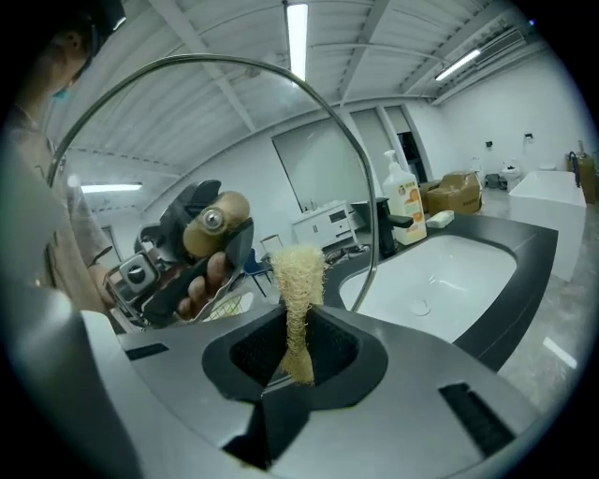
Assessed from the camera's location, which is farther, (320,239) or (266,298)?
(320,239)

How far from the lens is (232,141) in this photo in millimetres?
2528

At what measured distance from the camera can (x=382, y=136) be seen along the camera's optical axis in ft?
8.934

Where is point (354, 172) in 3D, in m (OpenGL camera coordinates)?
(1.266, 1.482, -2.930)

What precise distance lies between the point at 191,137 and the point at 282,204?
2.290m

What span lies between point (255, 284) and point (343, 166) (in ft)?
10.441

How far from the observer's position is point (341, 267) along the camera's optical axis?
491 millimetres

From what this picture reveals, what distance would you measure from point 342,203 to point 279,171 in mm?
1489

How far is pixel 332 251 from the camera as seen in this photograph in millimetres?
2436

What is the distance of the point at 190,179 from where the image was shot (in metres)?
2.793

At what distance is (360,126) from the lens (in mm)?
2693

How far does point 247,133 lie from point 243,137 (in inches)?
4.43

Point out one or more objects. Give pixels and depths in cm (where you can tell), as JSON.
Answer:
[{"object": "soap bottle", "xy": [403, 202], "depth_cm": 37.1}, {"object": "yellowish loofah scrubber", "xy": [298, 271]}, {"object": "sink", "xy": [450, 268]}, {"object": "glass", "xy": [234, 131]}]

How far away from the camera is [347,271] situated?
0.447 m

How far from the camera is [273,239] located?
274.5cm

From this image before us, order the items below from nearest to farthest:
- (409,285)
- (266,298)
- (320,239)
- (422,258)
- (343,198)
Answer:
(409,285) < (422,258) < (266,298) < (320,239) < (343,198)

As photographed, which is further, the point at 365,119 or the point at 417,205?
the point at 365,119

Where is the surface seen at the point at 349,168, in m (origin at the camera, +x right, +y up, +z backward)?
(1.152, 1.558, -2.912)
